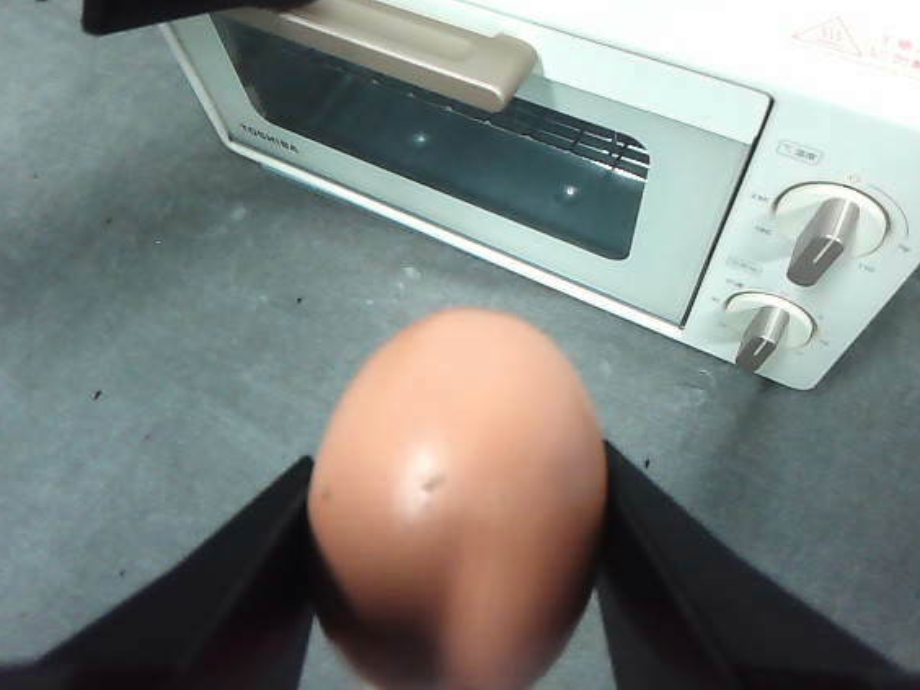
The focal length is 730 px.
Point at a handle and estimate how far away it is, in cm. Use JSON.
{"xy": [405, 46], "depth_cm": 25.9}
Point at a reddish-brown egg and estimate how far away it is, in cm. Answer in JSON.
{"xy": [455, 511], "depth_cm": 8.3}
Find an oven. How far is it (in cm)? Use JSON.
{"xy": [602, 119], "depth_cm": 27.5}
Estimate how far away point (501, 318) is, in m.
0.101
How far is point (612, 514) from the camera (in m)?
0.098
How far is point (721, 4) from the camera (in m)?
0.239
